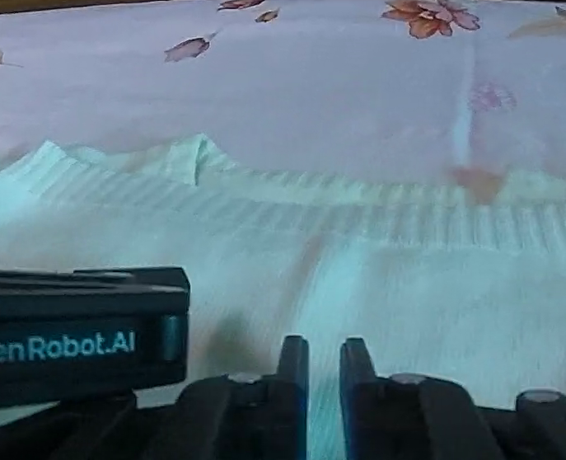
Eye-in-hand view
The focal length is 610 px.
Query: Which of the point at 519,330 and the point at 202,144 is the camera farther from?
Result: The point at 202,144, I'd say.
Query: When you look at this picture and think about how far things are from the camera, which would you say is nearer, the point at 378,334 or the point at 479,110?
Result: The point at 378,334 is closer.
Query: Pick the farther one: the point at 35,101 or the point at 390,438.
Result: That would be the point at 35,101.
Query: Depth of the point at 354,322 from the viewer?
Result: Around 20.4 centimetres.
